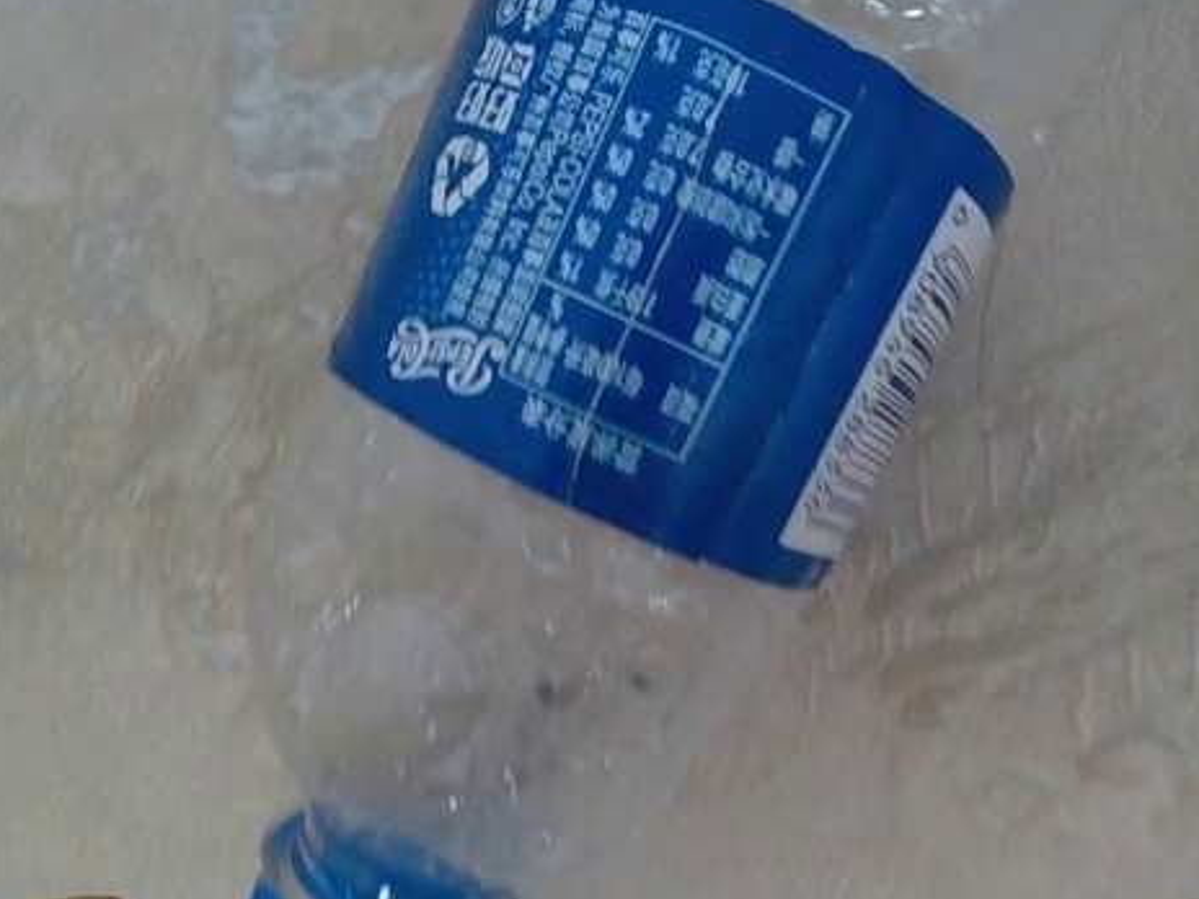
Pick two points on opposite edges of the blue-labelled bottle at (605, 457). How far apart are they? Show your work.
True size ≈ 5.0 cm
Edges: (345, 322), (826, 572)
Apparent size = √((826 - 345)² + (572 - 322)²) = 542 px
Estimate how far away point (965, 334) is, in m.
0.128
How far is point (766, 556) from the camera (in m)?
0.089
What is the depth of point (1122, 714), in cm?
12.6
